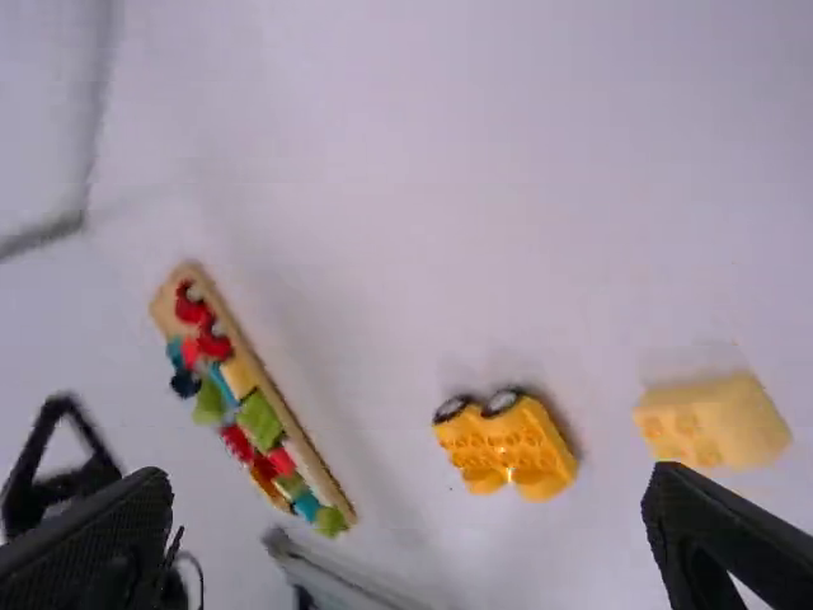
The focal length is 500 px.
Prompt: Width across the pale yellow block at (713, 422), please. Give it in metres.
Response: 0.036 m

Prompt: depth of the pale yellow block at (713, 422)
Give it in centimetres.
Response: 20.5 cm

